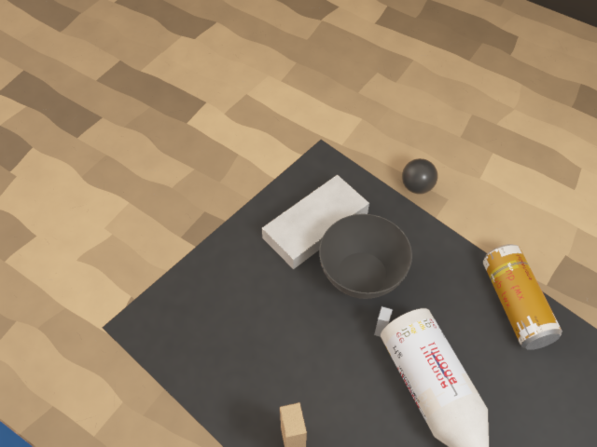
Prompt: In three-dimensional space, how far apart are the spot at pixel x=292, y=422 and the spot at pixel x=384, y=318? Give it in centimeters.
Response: Roughly 18 centimeters.

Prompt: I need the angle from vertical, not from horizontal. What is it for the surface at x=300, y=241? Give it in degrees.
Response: Roughly 90°.

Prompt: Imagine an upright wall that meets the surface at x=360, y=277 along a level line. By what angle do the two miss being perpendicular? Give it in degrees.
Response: Roughly 0°.

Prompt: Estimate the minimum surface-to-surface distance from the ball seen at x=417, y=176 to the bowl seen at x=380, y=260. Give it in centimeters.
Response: Roughly 9 centimeters.

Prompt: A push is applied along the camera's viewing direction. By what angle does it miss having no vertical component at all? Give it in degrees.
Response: Roughly 57°.

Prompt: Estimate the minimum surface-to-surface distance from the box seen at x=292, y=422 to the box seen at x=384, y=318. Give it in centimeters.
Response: Roughly 15 centimeters.

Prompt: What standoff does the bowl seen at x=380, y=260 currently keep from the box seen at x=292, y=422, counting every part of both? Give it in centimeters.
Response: Roughly 16 centimeters.

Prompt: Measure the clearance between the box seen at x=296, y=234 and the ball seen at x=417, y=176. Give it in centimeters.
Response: Roughly 7 centimeters.

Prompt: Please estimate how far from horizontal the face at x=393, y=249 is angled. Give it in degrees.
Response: Roughly 64°.

